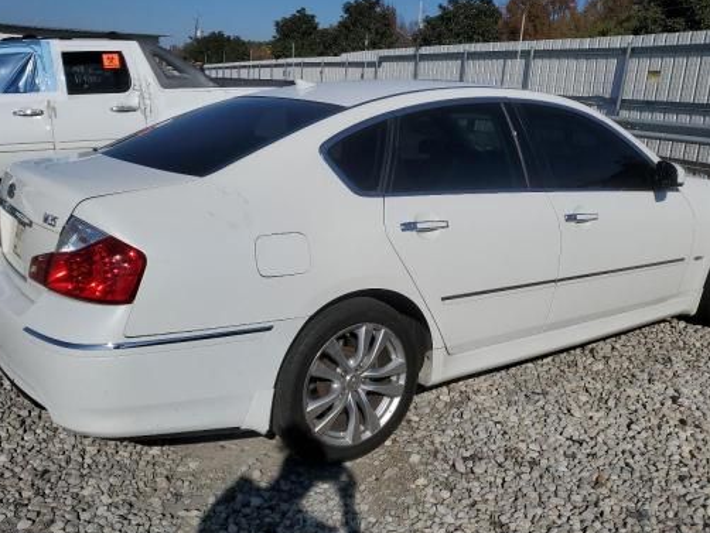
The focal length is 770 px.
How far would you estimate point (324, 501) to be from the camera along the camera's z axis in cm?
318

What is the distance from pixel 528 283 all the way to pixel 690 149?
11.7 metres

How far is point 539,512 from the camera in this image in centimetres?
313

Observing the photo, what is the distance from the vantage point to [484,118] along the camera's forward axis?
153 inches

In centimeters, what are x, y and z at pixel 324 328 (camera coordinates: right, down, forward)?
(-12, 25, 314)

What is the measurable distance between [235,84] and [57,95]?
6.90 ft

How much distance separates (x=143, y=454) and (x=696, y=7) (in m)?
30.4

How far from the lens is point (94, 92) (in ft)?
26.2

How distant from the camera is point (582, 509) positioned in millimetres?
3148

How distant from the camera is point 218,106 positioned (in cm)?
412

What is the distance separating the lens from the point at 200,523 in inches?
118

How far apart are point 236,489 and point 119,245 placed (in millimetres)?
1159

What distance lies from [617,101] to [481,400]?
13.6m

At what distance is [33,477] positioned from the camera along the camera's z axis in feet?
10.6

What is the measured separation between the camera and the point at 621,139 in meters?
4.43

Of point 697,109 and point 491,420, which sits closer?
point 491,420

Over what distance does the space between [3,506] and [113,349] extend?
0.85 metres

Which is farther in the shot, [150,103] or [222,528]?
[150,103]

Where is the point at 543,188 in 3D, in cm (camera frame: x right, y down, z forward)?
(96, -40, 393)

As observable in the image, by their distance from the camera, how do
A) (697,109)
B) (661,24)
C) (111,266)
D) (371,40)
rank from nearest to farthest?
(111,266)
(697,109)
(661,24)
(371,40)

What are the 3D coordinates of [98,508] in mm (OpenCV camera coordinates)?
(-1002, 944, 3046)

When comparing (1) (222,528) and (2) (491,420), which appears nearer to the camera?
(1) (222,528)

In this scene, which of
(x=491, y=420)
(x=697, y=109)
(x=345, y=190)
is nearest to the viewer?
(x=345, y=190)
